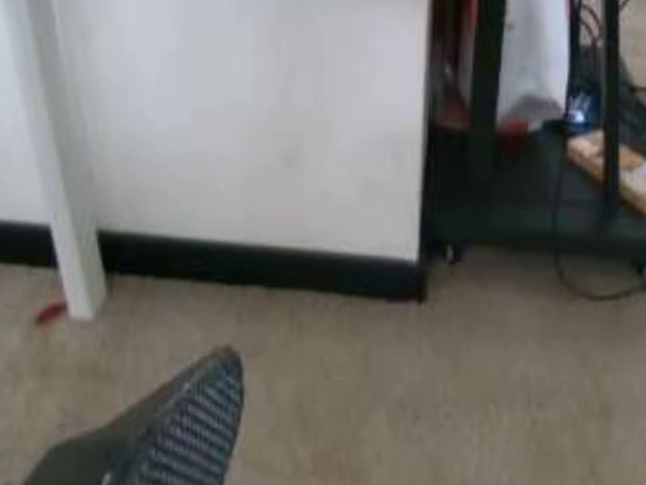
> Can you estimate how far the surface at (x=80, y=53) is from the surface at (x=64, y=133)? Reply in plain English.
Somewhere around 8.7 cm.
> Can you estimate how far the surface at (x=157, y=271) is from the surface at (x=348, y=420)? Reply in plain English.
Somewhere around 34.3 cm.
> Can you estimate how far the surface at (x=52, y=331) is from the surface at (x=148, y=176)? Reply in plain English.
Somewhere around 18.5 cm.
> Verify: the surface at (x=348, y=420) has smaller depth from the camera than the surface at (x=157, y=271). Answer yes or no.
Yes
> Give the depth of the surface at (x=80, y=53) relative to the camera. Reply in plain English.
About 94.6 cm from the camera.
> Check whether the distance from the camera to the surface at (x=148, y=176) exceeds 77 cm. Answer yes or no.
Yes
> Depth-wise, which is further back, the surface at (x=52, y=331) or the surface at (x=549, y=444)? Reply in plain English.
The surface at (x=52, y=331) sits farther back.
